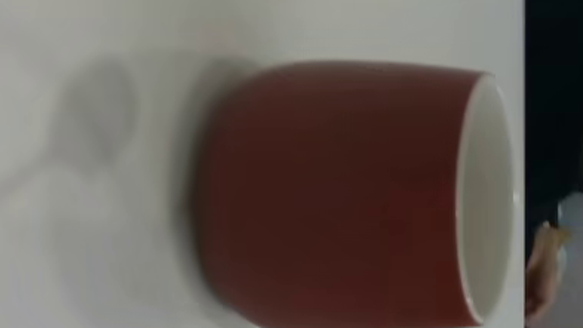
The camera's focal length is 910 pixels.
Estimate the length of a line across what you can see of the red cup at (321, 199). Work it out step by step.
Real span: about 11.2 cm
Endpoints: (190, 199), (511, 199)
Apparent span = 511 - 190 = 321 px
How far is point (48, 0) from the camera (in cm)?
22.9
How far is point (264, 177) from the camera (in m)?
0.273
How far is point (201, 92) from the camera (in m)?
0.295
